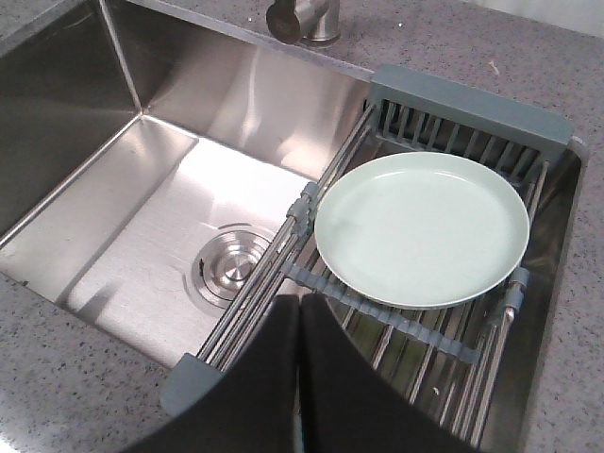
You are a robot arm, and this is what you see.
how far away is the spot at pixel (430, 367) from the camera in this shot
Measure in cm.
39.0 cm.
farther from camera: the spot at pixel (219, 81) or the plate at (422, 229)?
The spot at pixel (219, 81).
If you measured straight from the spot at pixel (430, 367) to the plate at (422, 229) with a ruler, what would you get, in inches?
4.8 in.
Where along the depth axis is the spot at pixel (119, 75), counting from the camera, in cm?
66.9 cm.
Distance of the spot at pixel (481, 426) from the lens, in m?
0.297 m.
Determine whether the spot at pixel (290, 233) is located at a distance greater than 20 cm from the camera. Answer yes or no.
Yes.
